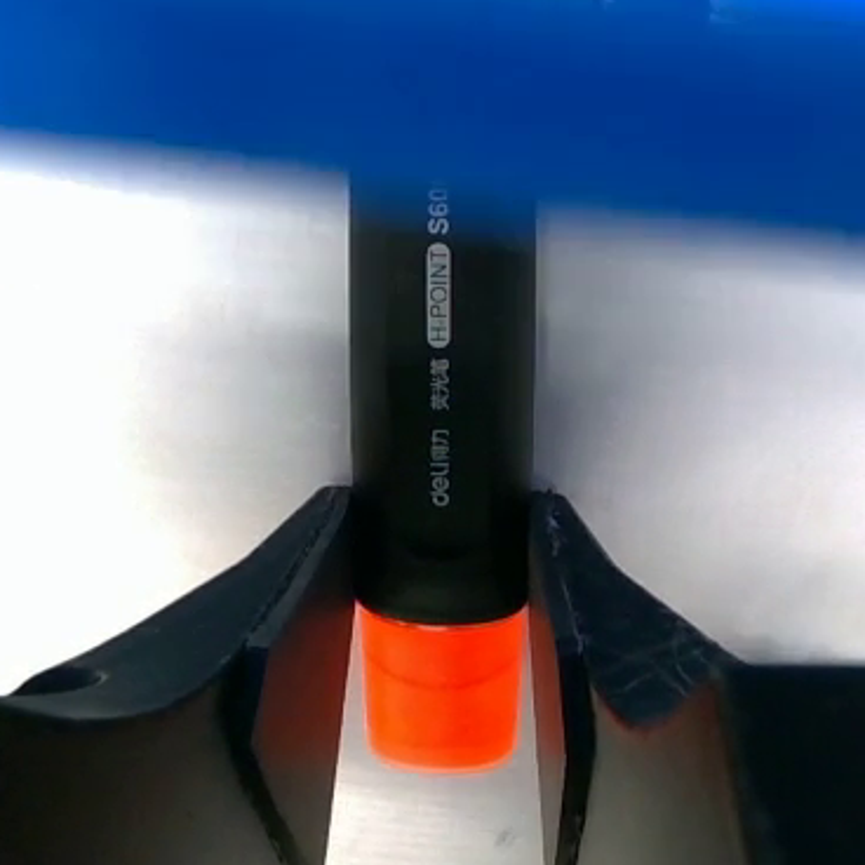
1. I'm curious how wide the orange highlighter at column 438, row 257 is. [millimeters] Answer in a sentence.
The width of the orange highlighter at column 438, row 257 is 26 millimeters.
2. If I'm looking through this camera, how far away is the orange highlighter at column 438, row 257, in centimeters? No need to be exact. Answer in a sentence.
The estimated depth of the orange highlighter at column 438, row 257 from the camera is 12 centimeters.
